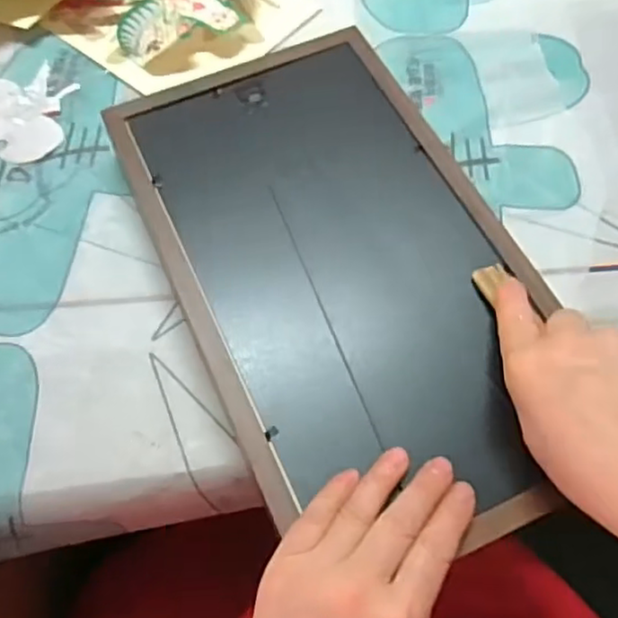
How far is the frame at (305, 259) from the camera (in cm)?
39.5
